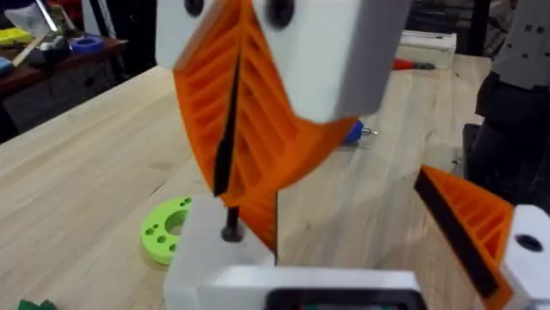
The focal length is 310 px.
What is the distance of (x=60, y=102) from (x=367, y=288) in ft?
9.19

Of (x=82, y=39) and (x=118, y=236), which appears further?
(x=82, y=39)

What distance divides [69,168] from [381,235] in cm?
45.3

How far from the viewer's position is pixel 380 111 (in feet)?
1.97

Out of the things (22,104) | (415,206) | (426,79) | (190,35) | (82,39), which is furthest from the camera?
(22,104)

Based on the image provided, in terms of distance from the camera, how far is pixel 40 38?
1.25 metres

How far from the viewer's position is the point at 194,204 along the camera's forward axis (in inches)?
6.76

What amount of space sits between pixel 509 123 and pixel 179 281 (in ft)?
1.34

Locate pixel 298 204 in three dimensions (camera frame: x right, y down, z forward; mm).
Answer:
(30, 64, 405)

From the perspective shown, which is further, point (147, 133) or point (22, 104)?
point (22, 104)

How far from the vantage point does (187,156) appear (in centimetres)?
49.1

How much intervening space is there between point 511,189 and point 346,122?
1.251 feet

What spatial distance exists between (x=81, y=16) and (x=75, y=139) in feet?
7.62

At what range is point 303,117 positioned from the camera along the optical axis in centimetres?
10.2

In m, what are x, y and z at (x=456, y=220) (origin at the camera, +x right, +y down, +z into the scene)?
(0.105, 0.038, 0.181)

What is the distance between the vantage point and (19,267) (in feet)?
1.09

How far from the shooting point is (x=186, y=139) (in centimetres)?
53.2

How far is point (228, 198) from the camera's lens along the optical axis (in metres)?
0.14

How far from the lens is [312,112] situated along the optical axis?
3.90 inches

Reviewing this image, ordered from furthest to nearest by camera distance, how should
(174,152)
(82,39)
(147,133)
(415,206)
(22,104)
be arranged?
(22,104), (82,39), (147,133), (174,152), (415,206)

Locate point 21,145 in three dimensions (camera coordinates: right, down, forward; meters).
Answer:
(-0.425, -0.015, 0.522)

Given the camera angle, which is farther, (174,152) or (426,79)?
(426,79)

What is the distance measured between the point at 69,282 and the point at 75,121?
1.200ft
